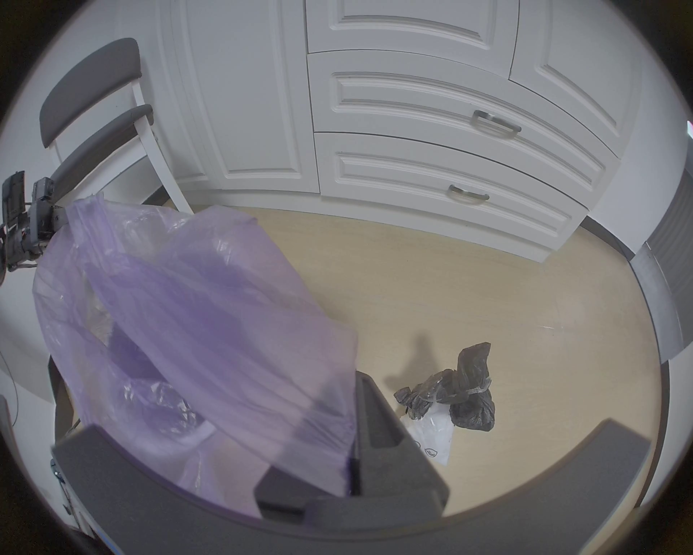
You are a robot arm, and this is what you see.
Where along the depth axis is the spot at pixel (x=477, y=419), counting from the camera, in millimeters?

158 mm

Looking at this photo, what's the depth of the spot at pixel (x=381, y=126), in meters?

0.337 m

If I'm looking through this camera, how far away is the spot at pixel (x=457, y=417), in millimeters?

178 mm

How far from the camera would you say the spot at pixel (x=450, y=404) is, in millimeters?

197 mm

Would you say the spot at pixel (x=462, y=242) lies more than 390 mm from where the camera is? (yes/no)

yes

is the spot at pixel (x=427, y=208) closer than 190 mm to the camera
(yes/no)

no

